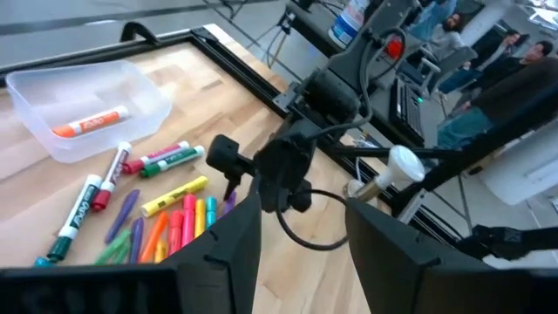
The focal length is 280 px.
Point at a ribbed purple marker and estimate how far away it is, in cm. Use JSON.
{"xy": [132, 195], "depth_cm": 41.6}
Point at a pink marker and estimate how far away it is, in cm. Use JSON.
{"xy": [132, 166], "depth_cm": 43.4}
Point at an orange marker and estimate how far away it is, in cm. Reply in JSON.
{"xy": [109, 117], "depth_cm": 46.2}
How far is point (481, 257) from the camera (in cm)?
73.9
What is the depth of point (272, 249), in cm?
49.3
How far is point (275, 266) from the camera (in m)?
0.474
